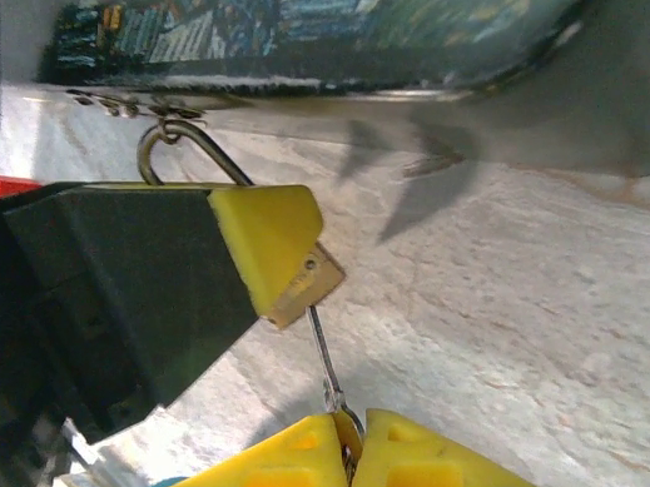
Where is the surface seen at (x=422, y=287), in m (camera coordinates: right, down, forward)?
(0.030, 0.013, 0.149)

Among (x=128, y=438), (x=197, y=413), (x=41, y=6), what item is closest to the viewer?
(x=41, y=6)

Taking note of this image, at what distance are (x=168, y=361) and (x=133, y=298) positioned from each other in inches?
0.73

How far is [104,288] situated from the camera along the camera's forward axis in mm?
119

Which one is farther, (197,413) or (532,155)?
(197,413)

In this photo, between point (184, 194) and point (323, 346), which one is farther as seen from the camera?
point (323, 346)

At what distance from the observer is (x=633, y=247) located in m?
0.11

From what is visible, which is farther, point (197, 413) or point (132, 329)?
point (197, 413)

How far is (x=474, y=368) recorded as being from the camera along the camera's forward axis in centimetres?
13.6

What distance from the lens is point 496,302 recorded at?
0.13 meters

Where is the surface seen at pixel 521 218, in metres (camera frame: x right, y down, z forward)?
(0.052, -0.007, 0.128)

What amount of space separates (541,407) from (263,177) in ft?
0.44

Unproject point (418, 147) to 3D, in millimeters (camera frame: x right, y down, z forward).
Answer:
(26, -27, 138)

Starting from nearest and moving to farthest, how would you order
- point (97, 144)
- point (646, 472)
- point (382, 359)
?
1. point (646, 472)
2. point (382, 359)
3. point (97, 144)

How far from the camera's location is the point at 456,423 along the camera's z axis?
13.9 cm

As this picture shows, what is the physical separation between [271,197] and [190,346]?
0.147 ft

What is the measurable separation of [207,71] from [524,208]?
89 millimetres

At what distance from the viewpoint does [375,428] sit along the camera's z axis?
3.25 inches

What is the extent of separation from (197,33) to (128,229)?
2.20 inches

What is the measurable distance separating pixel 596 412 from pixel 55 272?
13.4cm

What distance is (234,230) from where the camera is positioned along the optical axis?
0.12 meters

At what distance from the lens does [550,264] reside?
0.12m

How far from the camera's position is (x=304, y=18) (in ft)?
0.20
